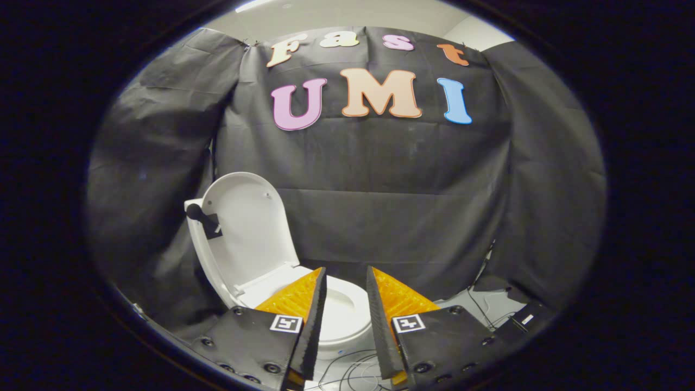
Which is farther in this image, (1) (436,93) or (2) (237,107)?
(2) (237,107)

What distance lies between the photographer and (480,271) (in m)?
0.773

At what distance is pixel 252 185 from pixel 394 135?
593mm

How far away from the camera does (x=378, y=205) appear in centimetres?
77.2

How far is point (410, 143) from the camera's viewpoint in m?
0.689

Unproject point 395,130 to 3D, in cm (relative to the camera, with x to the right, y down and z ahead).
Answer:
(19.0, -35.1, 68.2)

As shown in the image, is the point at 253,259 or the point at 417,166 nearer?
the point at 253,259

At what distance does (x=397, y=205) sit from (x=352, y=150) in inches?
13.07

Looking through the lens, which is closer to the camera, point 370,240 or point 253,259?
point 253,259

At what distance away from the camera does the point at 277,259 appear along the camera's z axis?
603mm

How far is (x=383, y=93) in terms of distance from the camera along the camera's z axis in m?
0.625

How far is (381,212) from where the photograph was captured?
0.778 m

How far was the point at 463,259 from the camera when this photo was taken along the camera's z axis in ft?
2.525

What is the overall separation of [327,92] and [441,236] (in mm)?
947

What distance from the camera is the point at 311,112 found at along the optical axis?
0.696 meters

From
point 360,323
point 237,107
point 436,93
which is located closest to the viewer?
point 360,323

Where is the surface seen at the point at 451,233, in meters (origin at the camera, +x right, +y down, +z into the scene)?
(0.489, 0.170, 0.755)

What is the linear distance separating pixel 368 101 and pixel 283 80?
490 mm

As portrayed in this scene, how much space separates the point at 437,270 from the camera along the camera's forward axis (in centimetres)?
79.3

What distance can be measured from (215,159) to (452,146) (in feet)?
3.973

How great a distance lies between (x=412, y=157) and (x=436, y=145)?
12.9 cm

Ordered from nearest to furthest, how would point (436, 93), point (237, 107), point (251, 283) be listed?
point (251, 283) < point (436, 93) < point (237, 107)

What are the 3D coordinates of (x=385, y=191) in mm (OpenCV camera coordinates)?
(149, -53, 758)
